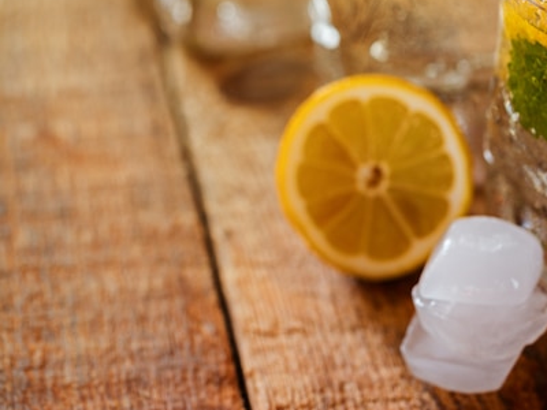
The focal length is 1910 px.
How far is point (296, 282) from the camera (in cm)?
52.7
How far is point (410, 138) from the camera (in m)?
0.524
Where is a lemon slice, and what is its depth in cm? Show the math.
Location: (372, 174)
Edges: (361, 75), (383, 278)
Size in pixels = sqrt((383 - 361)**2 + (278 - 75)**2) = 204 px
Physical size ~ 5.6 cm
Distance from the camera = focal length * physical size / size in pixels = 1910 * 5.6 / 204 = 52.4 cm
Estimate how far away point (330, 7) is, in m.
0.583
